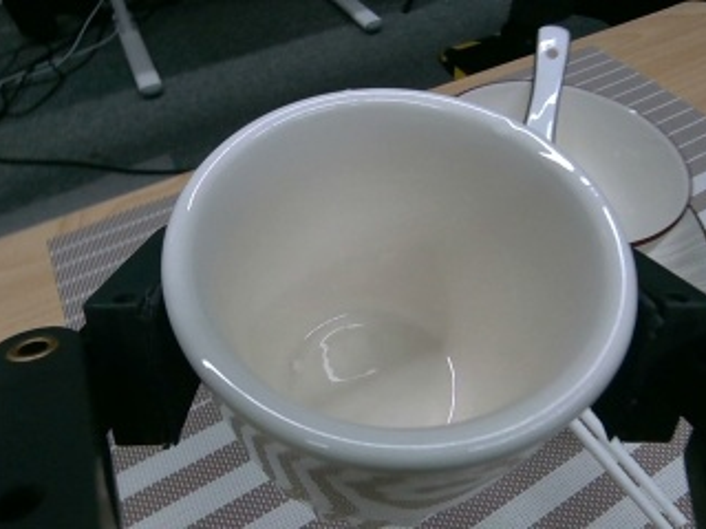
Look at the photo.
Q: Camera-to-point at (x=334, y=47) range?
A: about 1.69 m
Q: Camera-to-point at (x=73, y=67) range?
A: about 1.62 m
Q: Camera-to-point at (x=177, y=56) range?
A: about 1.66 m
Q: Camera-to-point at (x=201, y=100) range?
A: about 1.51 m
